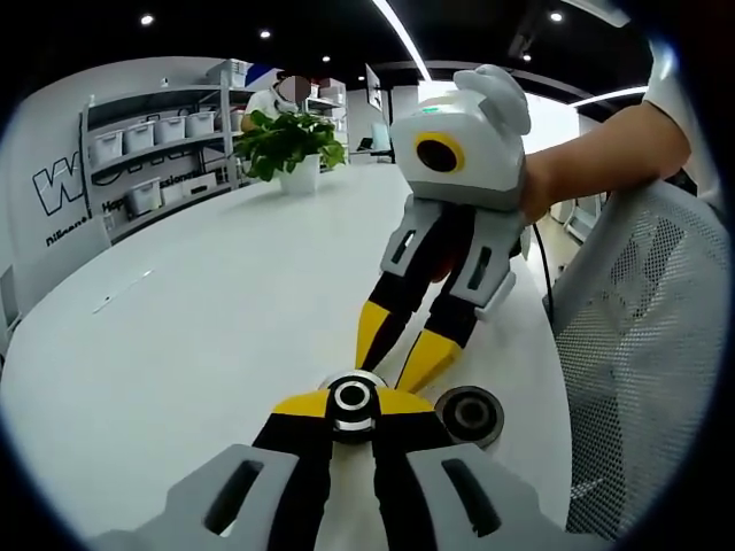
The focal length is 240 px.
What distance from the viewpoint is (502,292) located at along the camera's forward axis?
115mm

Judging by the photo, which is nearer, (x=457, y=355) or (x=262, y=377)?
(x=457, y=355)

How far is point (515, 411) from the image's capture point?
119mm

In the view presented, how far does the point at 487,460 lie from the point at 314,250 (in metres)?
0.322

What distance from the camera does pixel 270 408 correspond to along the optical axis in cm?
13.3

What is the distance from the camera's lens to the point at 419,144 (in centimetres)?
11.1

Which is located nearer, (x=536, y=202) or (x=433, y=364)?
(x=433, y=364)

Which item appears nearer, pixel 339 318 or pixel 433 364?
pixel 433 364

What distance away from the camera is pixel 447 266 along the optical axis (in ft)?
0.576

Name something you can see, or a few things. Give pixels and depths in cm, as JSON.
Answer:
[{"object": "held wheel", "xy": [350, 396], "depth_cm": 12.3}]

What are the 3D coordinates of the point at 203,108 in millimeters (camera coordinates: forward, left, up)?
(1885, 1893, 2050)

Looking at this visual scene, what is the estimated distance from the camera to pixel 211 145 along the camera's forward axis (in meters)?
2.143

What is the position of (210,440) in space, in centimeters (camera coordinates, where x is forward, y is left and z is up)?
(10.6, 9.5, -10.1)

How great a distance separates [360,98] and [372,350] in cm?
625.8

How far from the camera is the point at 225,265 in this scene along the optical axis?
313 millimetres

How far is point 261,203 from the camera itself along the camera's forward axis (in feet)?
2.210

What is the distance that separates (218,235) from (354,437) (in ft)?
1.568

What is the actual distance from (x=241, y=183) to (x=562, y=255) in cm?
375.6
